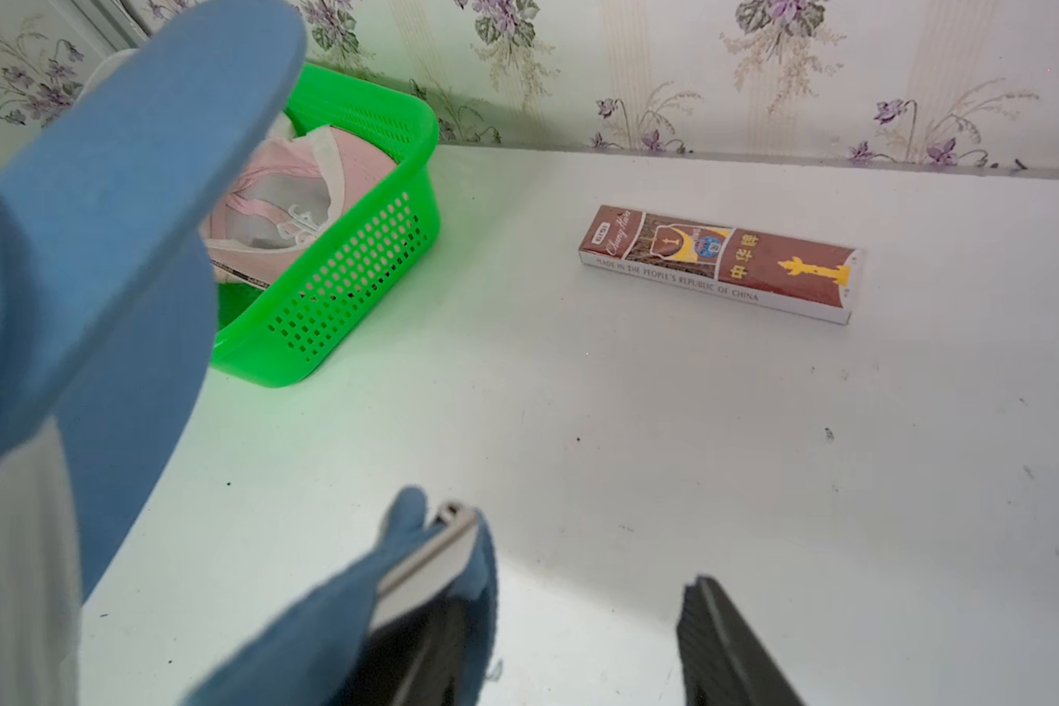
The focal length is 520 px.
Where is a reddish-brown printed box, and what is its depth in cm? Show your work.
Location: (761, 268)
Opposite edges: (587, 232), (857, 287)
Apparent span = √((857 − 587)² + (287 − 232)²) = 276 px
True span ≈ 19.0 cm
Distance = focal length × true span / apparent span = 520 × 19.0 / 276 = 35.8 cm
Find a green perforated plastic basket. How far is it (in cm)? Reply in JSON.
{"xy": [284, 333], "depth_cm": 37.1}
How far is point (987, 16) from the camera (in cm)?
33.9
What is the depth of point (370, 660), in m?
0.074
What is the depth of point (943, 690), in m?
0.230
